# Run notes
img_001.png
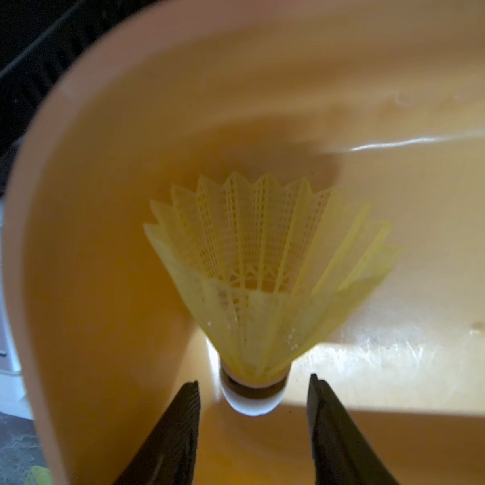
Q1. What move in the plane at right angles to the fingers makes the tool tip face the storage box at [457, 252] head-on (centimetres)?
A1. right by 7.1, then up by 4.2

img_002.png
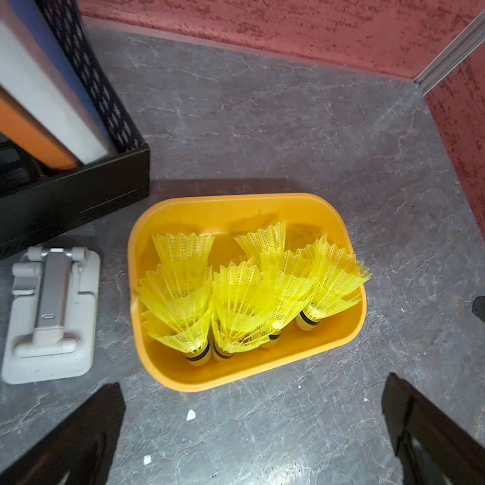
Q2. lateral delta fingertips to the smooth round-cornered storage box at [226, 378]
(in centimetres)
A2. left by 2.3

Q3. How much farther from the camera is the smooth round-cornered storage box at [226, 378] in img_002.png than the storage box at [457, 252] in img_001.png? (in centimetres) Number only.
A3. 13.9

